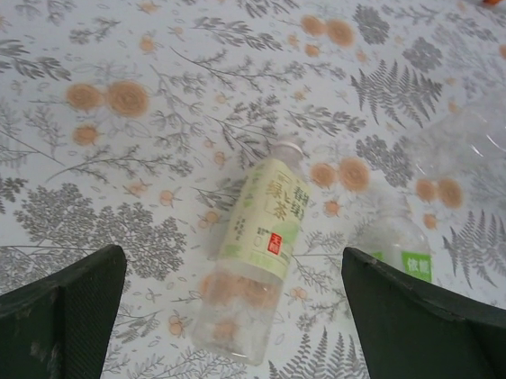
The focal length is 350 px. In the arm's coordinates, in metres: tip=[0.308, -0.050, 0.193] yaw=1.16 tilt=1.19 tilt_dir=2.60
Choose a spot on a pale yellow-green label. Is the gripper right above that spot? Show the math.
Pale yellow-green label: at (273, 199)
Going straight down, the gripper lands at: (168, 285)
Offset right in the image: about 0.077 m
Offset up in the image: about 0.072 m
Image right, in the arm's axes = (cos(yaw), sin(yaw)) = (cos(1.16), sin(1.16)) = (0.399, 0.917)
Image up, in the arm's axes = (-sin(yaw), cos(yaw)) = (-0.917, 0.399)
Move = offset right * image right + offset up * image up = 0.077 * (0.399, 0.917) + 0.072 * (-0.917, 0.399) = (-0.035, 0.099) m
Target = tip + move = (0.308, -0.050) + (-0.035, 0.099) = (0.273, 0.049) m
Length of the move = sqrt((-0.035)^2 + 0.099^2) = 0.105 m
Lined up (within 0.02 m)? 0.105 >= 0.02, so no
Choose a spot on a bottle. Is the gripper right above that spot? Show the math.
Bottle: at (233, 327)
Going straight down, the gripper lands at: (168, 285)
Offset right in the image: about 0.055 m
Offset up in the image: about -0.035 m
Image right, in the arm's axes = (cos(yaw), sin(yaw)) = (cos(1.16), sin(1.16)) = (0.399, 0.917)
Image up, in the arm's axes = (-sin(yaw), cos(yaw)) = (-0.917, 0.399)
Move = offset right * image right + offset up * image up = 0.055 * (0.399, 0.917) + (-0.035) * (-0.917, 0.399) = (0.054, 0.036) m
Target = tip + move = (0.308, -0.050) + (0.054, 0.036) = (0.362, -0.014) m
Length of the move = sqrt(0.054^2 + 0.036^2) = 0.065 m
Lined up (within 0.02 m)? 0.065 >= 0.02, so no
